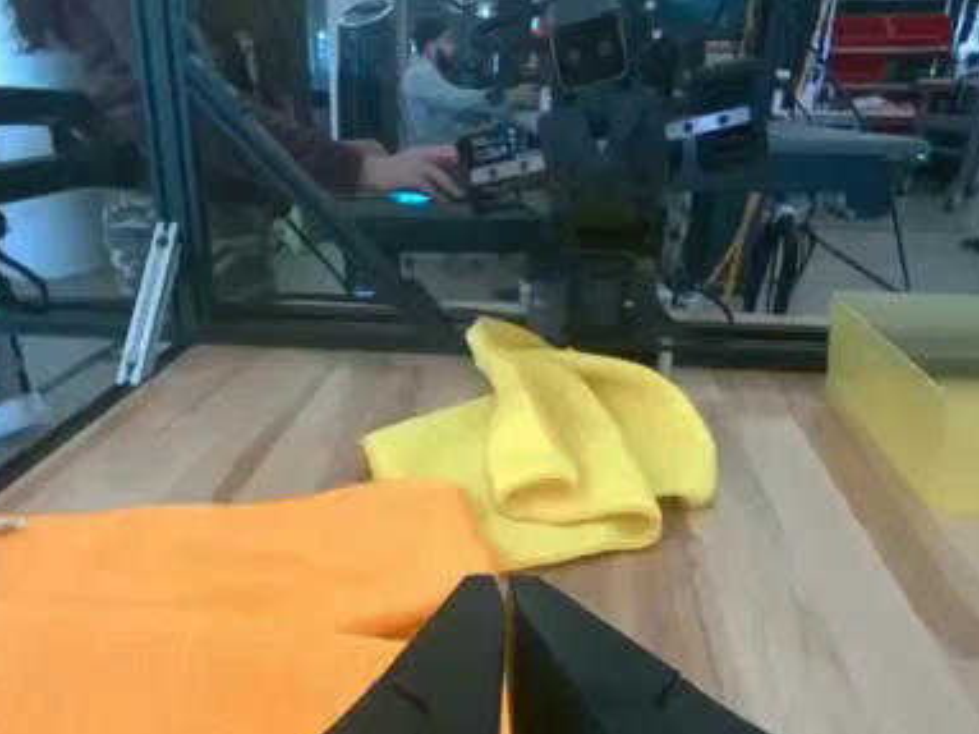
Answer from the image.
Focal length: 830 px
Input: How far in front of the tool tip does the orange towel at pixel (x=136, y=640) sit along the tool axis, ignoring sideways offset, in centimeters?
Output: 18.4 centimeters
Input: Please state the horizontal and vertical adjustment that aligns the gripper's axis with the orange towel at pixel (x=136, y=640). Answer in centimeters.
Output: 12.2 centimeters to the left; 12.4 centimeters down
